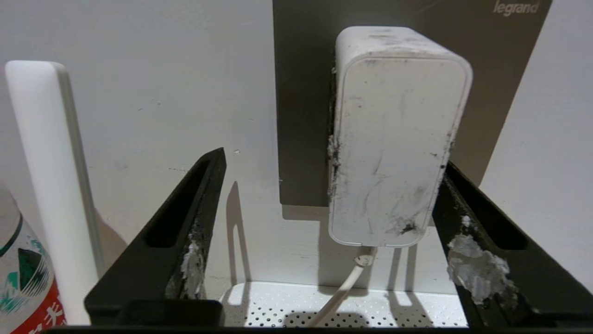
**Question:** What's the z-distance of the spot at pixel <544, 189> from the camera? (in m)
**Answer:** 0.178

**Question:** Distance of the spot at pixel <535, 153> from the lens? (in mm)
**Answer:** 166

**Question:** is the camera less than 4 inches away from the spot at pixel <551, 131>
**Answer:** no

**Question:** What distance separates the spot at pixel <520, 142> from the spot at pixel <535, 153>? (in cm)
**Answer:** 1.4

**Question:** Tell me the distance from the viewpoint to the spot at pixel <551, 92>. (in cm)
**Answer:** 14.6

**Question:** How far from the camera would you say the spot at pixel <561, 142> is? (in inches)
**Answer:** 6.4

